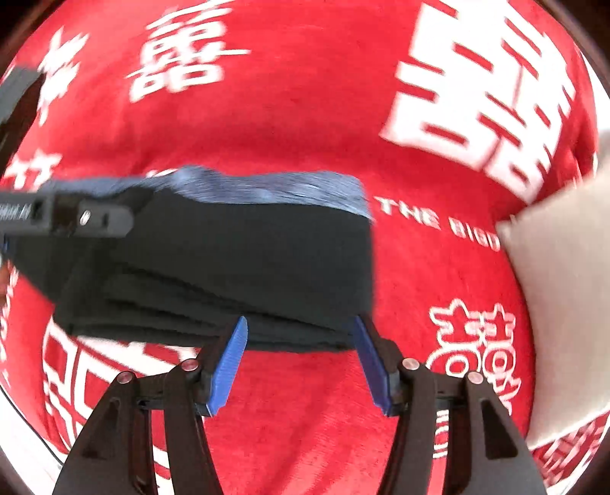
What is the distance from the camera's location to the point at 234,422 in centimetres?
15.3

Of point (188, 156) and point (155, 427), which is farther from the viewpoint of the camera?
point (188, 156)

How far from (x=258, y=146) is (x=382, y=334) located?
28.2 centimetres

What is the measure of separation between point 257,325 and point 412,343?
0.485 feet

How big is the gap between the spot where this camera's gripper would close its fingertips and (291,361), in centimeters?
7.5

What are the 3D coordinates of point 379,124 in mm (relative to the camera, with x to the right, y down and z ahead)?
(101, -170, 249)

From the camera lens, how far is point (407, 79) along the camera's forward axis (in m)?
0.191

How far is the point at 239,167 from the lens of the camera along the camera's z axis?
12.06 inches

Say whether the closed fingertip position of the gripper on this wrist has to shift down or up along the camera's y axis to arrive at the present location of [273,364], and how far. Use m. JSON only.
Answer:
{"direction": "down", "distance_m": 0.052}

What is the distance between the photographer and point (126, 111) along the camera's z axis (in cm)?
23.2

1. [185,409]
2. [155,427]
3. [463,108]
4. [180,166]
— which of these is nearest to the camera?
[185,409]

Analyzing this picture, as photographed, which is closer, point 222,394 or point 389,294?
point 222,394

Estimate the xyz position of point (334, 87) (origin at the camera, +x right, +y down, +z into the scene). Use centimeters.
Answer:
(4.0, -19.8, 21.5)

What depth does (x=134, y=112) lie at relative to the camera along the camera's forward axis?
23.5 centimetres

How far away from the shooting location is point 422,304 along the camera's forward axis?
0.221 metres

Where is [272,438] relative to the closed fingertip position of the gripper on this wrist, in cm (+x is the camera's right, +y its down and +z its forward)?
(-2.3, 10.8, 2.0)

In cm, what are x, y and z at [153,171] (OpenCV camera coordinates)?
(-23.5, -14.3, 30.7)

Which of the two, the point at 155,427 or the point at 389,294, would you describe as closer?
the point at 155,427

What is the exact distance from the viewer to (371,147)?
11.06 inches

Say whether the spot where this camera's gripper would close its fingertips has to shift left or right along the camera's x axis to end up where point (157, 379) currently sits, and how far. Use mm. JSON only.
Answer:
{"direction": "left", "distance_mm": 54}

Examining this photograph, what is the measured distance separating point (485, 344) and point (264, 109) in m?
0.394

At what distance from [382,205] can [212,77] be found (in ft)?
0.890

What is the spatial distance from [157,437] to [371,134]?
0.405m

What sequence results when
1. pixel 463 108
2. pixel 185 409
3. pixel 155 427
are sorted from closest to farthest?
pixel 185 409 → pixel 155 427 → pixel 463 108

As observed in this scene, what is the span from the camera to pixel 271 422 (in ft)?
0.512

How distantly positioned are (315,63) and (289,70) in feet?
0.099

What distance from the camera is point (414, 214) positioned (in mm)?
286
